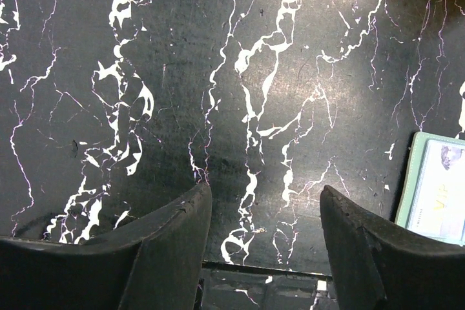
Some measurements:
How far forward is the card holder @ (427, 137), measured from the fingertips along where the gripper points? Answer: 101 mm
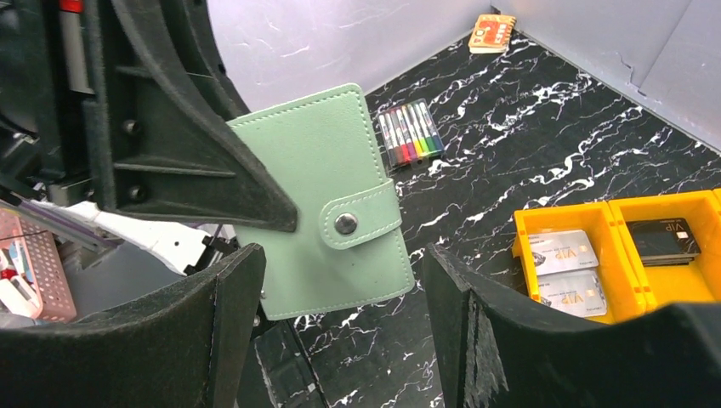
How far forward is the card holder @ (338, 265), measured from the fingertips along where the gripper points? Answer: 11 mm
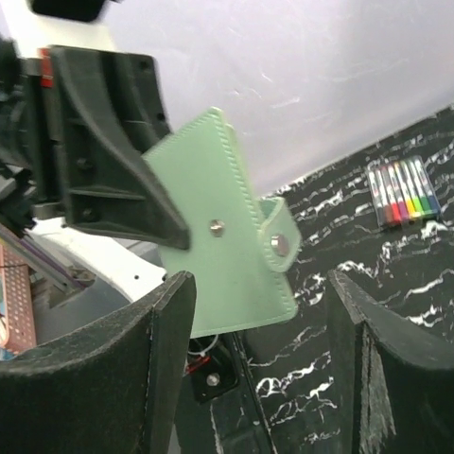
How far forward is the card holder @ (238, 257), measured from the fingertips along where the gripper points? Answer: 35 mm
